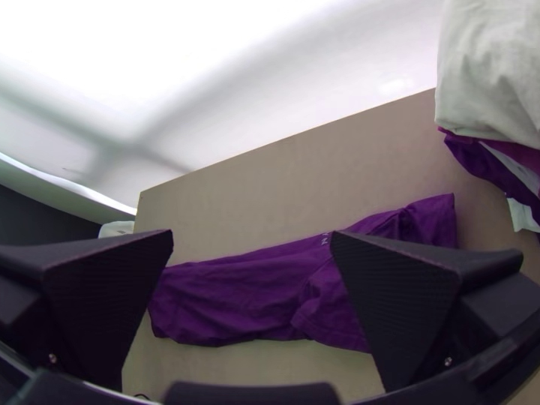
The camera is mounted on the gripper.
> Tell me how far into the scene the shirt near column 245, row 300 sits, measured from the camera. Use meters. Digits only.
0.411
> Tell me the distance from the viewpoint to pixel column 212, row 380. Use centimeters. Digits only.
42.0
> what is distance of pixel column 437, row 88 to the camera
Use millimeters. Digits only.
179
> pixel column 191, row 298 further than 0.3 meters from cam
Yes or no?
Yes
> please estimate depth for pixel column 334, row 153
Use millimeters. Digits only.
419
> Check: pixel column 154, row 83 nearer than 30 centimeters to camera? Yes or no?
No
